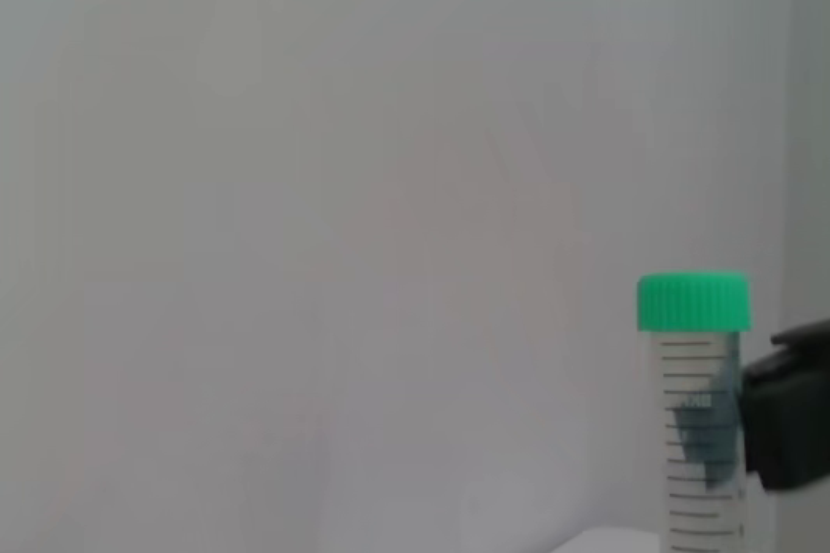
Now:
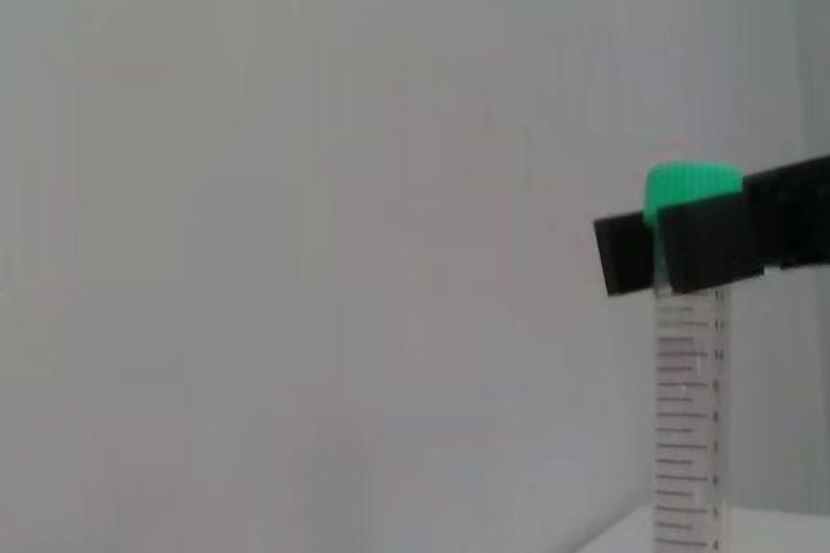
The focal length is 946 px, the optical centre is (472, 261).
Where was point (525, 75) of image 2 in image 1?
[515, 84]
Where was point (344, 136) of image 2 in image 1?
[321, 128]
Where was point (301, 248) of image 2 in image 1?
[263, 242]
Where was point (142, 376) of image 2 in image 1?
[78, 363]
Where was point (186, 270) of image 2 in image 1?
[137, 254]
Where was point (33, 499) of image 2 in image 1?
out of view
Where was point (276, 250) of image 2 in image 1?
[236, 241]
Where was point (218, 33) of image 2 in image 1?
[198, 7]
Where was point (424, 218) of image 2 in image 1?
[396, 222]
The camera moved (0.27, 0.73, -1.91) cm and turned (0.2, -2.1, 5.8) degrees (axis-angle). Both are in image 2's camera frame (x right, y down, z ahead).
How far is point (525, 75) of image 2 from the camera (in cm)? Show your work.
Match in image 1: (515, 84)
Lens distortion: small
With the camera's turn undone = (515, 84) rotated by (-0.2, 2.1, -5.8) degrees = (532, 82)
Disparity in x = 532 - 525 = 7 px, too small to triangulate
Estimated depth: about 54.7 cm
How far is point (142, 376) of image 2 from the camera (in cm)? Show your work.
Match in image 1: (78, 363)
Lens distortion: small
With the camera's turn undone = (78, 363) rotated by (-0.2, 2.1, -5.8) degrees = (130, 402)
Disparity in y = 402 - 376 = 26 px
Pixels from centre = 402 - 261 = 141 px
Depth = (focal length * move down - pixels from centre * move ahead) / disparity = (946 * 0.73 - 141 * (-1.91)) / 26 = (690.58 - (-269.31)) / 26 = 959.89 / 26 = 36.9 cm
